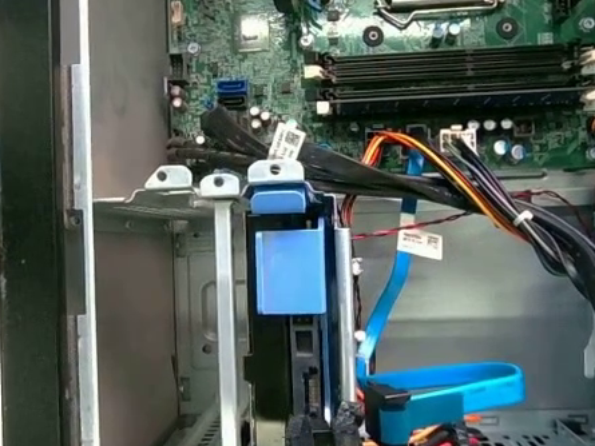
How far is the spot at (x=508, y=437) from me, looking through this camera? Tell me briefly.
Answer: Around 29.3 cm.
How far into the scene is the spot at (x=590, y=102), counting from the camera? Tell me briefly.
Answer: 29.4 cm or so.
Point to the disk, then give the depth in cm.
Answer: (x=290, y=290), 16.3 cm
